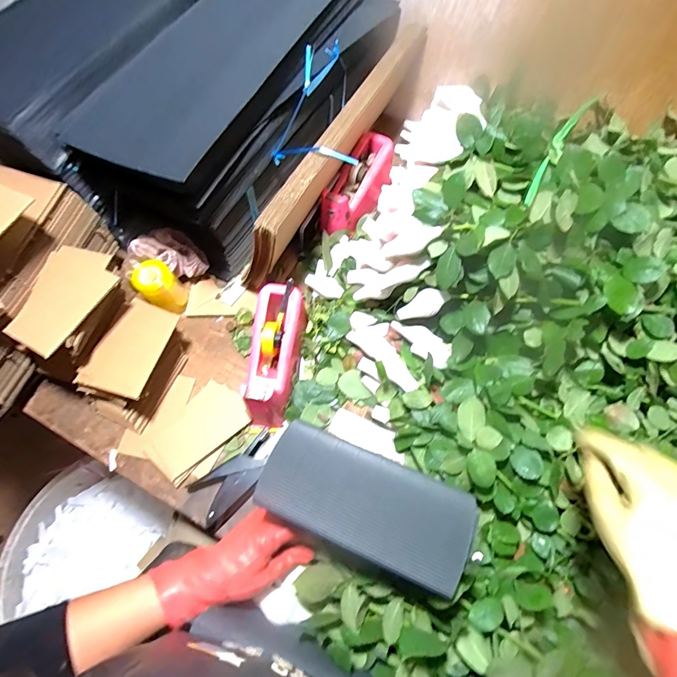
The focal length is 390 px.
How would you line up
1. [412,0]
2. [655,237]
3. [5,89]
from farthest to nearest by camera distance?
[5,89], [412,0], [655,237]

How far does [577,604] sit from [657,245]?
474 mm

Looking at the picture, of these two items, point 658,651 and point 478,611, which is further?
point 478,611

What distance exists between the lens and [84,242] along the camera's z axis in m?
0.643

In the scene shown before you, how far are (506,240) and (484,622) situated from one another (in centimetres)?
45.8

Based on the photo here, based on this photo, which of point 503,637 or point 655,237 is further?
point 655,237

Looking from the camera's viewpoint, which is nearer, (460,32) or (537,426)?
(537,426)

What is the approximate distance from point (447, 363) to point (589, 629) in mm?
371

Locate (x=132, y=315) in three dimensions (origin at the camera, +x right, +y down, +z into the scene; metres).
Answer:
(-0.333, -0.037, 0.624)

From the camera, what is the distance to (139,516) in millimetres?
1007

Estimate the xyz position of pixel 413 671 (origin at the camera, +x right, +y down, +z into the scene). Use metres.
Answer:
(0.081, 0.357, 0.414)

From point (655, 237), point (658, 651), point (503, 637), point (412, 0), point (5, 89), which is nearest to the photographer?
point (658, 651)

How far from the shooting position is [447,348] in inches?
23.92

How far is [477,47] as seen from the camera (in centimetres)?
71.7

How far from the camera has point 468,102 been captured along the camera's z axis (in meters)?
0.671

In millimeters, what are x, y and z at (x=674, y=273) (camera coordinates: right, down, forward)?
(451, -87, 518)

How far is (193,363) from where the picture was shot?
676 mm

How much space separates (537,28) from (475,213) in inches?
15.36

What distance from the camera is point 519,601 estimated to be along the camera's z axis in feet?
1.436

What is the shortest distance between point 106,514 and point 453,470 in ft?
3.185

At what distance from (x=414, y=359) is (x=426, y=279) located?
128 millimetres

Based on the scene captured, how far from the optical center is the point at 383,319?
653 mm

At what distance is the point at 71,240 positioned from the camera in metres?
0.631
